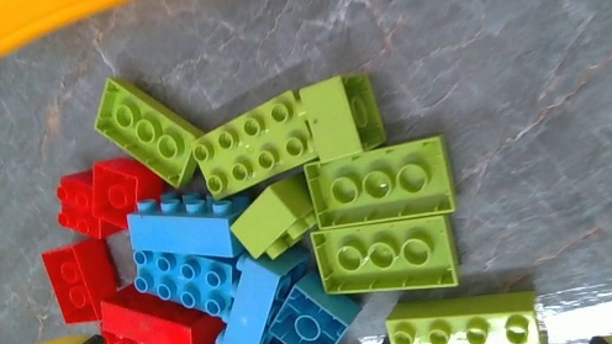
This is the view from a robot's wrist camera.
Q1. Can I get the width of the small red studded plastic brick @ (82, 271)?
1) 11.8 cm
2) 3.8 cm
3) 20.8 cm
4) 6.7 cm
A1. 2) 3.8 cm

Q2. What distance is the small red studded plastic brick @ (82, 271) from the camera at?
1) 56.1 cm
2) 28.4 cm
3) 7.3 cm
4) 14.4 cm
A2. 2) 28.4 cm

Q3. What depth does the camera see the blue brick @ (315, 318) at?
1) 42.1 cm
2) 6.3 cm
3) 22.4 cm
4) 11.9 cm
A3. 3) 22.4 cm

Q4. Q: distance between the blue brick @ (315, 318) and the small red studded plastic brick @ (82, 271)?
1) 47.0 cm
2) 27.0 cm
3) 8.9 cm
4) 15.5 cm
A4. 4) 15.5 cm

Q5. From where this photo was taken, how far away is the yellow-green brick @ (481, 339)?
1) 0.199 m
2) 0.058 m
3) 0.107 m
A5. 1) 0.199 m

